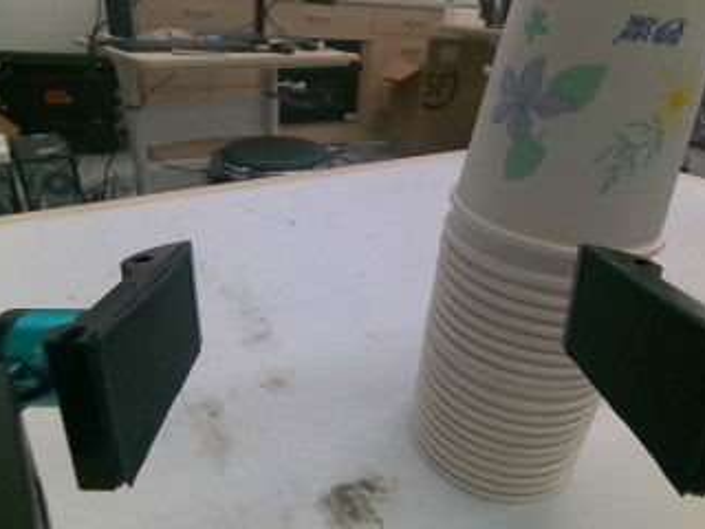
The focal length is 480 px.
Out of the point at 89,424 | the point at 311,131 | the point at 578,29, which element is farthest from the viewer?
the point at 311,131

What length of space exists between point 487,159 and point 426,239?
0.825 feet

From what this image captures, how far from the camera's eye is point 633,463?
214 millimetres

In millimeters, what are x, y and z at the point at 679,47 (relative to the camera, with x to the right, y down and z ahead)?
(82, -55, 122)

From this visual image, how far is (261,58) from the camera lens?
4.765 ft

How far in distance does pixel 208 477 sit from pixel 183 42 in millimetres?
1568

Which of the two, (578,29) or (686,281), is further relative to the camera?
(686,281)

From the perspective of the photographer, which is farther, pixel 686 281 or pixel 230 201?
pixel 230 201

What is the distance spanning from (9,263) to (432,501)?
0.31 metres

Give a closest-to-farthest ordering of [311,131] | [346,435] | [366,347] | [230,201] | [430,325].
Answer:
[430,325] → [346,435] → [366,347] → [230,201] → [311,131]

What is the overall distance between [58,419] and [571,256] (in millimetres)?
220

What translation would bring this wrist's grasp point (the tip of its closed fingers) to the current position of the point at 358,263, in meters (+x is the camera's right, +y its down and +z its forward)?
(-0.003, -0.008, 0.244)

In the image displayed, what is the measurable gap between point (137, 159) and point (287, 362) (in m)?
1.69

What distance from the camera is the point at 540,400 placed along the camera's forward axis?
16.8cm

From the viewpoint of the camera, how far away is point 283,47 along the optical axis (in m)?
1.59

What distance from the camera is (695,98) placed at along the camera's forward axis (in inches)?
5.21

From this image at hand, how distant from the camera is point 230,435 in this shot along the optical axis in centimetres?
21.0

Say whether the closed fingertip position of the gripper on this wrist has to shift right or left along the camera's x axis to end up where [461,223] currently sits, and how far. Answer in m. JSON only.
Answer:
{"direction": "right", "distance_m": 0.031}

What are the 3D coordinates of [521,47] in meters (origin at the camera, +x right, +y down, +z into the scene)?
(0.048, -0.062, 0.138)

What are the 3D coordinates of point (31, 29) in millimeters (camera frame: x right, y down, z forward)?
(-1526, -1117, 2214)

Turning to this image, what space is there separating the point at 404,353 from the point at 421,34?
120.31 inches

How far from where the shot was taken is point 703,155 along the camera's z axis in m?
3.42

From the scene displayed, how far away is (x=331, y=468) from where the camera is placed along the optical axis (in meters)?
0.20

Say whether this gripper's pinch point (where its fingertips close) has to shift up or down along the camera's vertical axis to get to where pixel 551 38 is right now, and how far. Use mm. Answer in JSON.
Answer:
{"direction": "up", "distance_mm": 68}

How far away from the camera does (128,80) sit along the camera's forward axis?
163.3cm

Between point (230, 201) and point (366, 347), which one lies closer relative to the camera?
point (366, 347)

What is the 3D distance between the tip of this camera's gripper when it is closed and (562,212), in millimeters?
64
